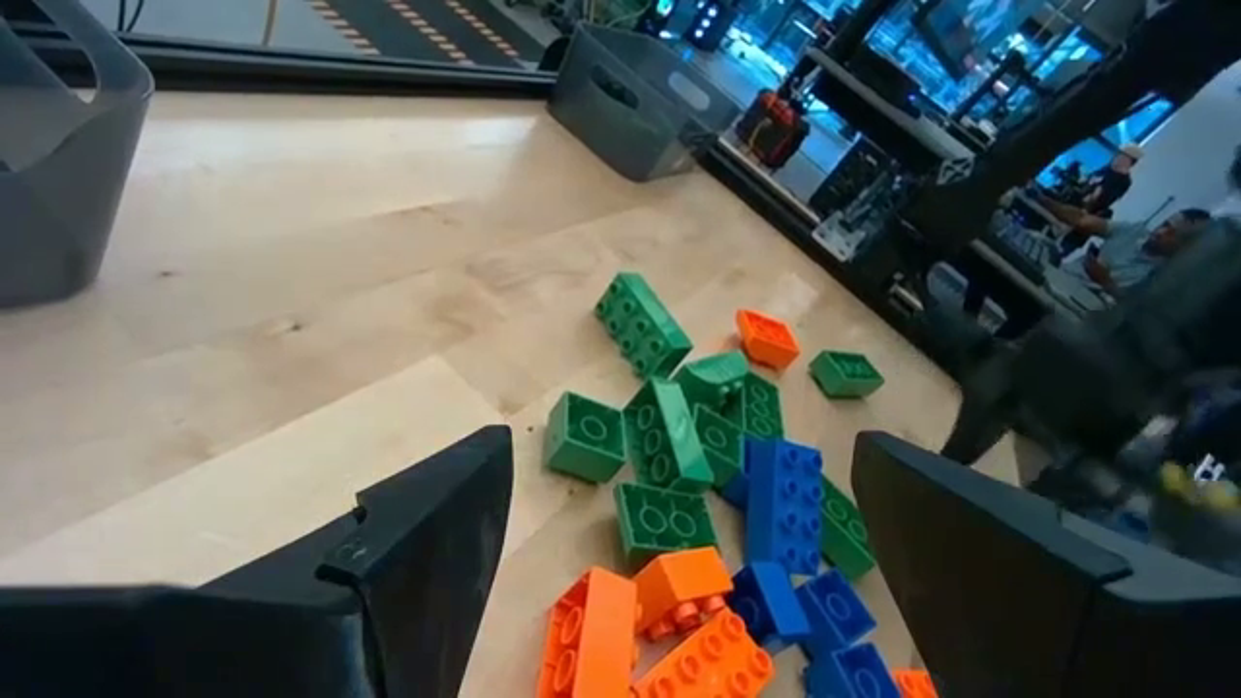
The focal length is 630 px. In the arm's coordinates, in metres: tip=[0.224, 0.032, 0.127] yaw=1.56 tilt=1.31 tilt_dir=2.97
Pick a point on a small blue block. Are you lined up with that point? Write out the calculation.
Small blue block: at (842, 621)
Where the gripper would land if lowered straight down: below the image
Gap right in the image: about 0.182 m
Gap up in the image: about 0.083 m
Image right, in the arm's axes = (cos(yaw), sin(yaw)) = (cos(1.56), sin(1.56)) = (0.011, 1.000)
Image up, in the arm's axes = (-sin(yaw), cos(yaw)) = (-1.000, 0.011)
Move = gap right * image right + gap up * image up = 0.182 * (0.011, 1.000) + 0.083 * (-1.000, 0.011) = (-0.081, 0.183) m
Goal = tip + move = (0.224, 0.032) + (-0.081, 0.183) = (0.143, 0.215) m
Length of the move = sqrt((-0.081)^2 + 0.183^2) = 0.200 m
Lined up (within 0.02 m)? 0.200 >= 0.02, so no
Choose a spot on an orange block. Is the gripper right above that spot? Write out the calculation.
Orange block: at (592, 646)
Where the gripper would land if lowered straight down: below the image
Gap right in the image: about 0.044 m
Gap up in the image: about 0.029 m
Image right, in the arm's axes = (cos(yaw), sin(yaw)) = (cos(1.56), sin(1.56)) = (0.011, 1.000)
Image up, in the arm's axes = (-sin(yaw), cos(yaw)) = (-1.000, 0.011)
Move = gap right * image right + gap up * image up = 0.044 * (0.011, 1.000) + 0.029 * (-1.000, 0.011) = (-0.029, 0.044) m
Goal = tip + move = (0.224, 0.032) + (-0.029, 0.044) = (0.195, 0.076) m
Length of the move = sqrt((-0.029)^2 + 0.044^2) = 0.053 m
Lined up (within 0.02 m)? 0.053 >= 0.02, so no
